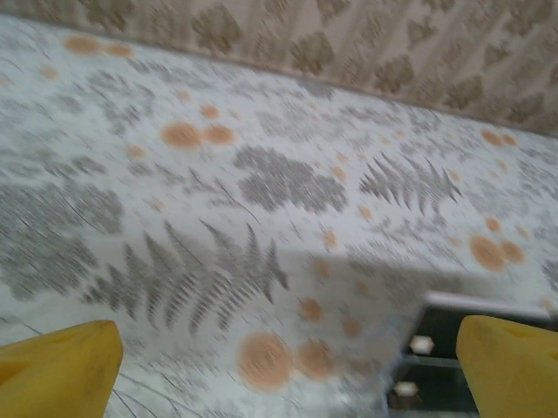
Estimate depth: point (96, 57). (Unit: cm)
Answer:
approximately 39.7 centimetres
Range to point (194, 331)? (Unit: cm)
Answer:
approximately 24.8 centimetres
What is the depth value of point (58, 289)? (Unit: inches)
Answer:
approximately 9.4 inches
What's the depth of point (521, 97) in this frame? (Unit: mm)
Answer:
approximately 591 millimetres
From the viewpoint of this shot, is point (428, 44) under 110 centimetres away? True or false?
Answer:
true
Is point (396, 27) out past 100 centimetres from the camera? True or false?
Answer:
false
